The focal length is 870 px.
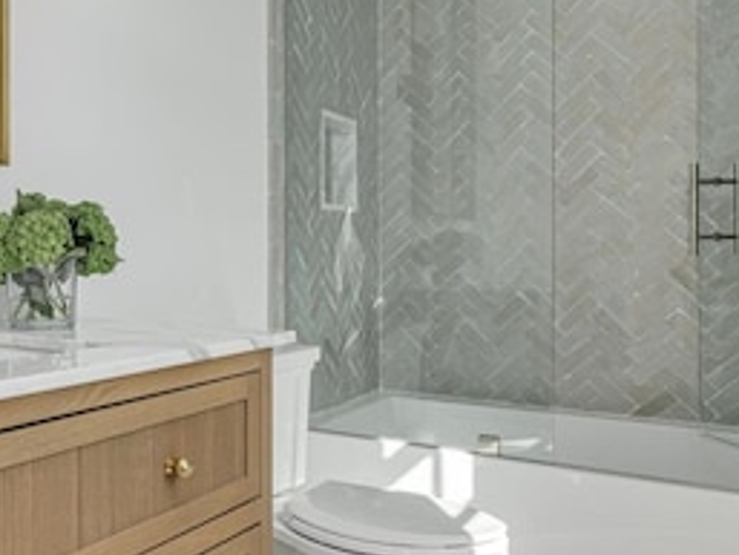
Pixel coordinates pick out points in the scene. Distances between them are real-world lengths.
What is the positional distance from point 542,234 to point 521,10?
2.55ft

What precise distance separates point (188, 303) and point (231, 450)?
88 cm

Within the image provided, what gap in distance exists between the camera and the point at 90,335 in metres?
1.38

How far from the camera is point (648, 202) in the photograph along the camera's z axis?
3105 millimetres

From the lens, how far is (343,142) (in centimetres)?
283

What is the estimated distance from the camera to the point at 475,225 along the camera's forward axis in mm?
3008

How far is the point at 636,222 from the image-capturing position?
312cm

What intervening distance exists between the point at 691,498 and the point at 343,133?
1.40 metres

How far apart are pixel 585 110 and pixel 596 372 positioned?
0.88m

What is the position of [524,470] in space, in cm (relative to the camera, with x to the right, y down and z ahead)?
(37, 49, 238)

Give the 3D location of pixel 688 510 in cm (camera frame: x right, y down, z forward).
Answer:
(70, 53, 221)

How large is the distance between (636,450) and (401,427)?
2.25 feet

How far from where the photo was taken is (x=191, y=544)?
3.93 ft

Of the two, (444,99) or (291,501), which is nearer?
(291,501)

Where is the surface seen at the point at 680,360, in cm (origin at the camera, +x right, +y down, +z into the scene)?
(95, 26, 306)

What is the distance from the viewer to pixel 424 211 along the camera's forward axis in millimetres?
3001

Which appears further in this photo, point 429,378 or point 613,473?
point 429,378

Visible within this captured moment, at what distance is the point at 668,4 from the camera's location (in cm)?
308

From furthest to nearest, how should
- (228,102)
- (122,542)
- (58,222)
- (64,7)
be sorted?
1. (228,102)
2. (64,7)
3. (58,222)
4. (122,542)

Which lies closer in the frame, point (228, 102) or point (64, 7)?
point (64, 7)

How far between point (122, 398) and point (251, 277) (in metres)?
1.37

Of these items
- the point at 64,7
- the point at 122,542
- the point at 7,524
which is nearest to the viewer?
the point at 7,524

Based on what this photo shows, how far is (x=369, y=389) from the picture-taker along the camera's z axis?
2870mm
